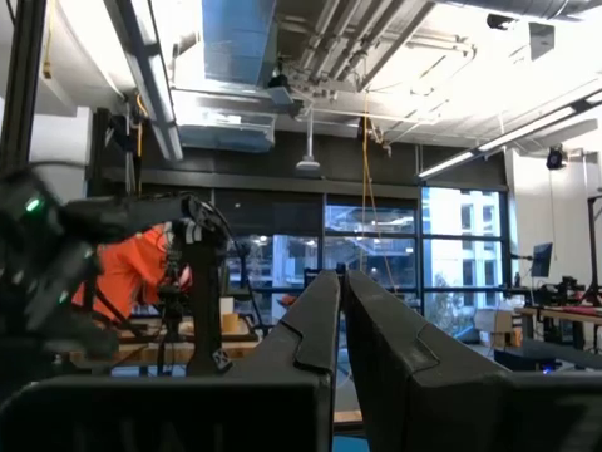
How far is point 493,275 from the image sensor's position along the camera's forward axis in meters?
5.202

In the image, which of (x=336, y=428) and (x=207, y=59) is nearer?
(x=336, y=428)

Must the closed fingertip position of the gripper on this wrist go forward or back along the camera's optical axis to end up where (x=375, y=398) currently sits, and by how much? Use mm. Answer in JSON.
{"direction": "back", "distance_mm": 34}

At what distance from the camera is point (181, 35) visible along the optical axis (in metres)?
3.264

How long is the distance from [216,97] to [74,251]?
3518 millimetres

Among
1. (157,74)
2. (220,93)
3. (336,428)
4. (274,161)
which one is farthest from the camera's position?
(274,161)

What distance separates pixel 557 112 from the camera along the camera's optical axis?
3.051 meters

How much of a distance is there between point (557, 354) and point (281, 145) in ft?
11.854

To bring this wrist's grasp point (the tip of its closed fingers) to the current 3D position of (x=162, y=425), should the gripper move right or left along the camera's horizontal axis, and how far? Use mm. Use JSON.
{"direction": "left", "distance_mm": 25}

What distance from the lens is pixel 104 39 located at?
128.27 inches

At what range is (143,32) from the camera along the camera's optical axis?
235.8 cm

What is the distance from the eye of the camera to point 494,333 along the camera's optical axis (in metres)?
5.014

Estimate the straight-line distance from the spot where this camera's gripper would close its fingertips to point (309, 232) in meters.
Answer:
4.884

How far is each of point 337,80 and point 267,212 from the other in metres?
1.850

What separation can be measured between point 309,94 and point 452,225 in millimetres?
2634

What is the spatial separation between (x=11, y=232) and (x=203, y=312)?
1.268 ft

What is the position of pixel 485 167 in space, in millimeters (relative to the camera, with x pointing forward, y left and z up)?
(5355, -2476, 780)

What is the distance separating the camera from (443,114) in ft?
14.265

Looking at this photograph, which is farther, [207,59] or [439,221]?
[439,221]

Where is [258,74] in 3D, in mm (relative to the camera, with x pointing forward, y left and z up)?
(3302, 339, 1231)

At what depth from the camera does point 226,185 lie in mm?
4953

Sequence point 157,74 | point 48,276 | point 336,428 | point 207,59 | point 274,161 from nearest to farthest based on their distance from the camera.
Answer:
point 48,276 < point 336,428 < point 157,74 < point 207,59 < point 274,161

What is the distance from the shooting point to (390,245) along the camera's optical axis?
509.5 centimetres

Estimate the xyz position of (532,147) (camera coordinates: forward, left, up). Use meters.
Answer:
(5.041, -2.933, 0.993)

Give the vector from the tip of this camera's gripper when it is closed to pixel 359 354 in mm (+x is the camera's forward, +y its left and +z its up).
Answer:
(-23, 1, -10)

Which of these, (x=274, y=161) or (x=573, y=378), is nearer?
(x=573, y=378)

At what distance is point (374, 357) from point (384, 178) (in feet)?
17.247
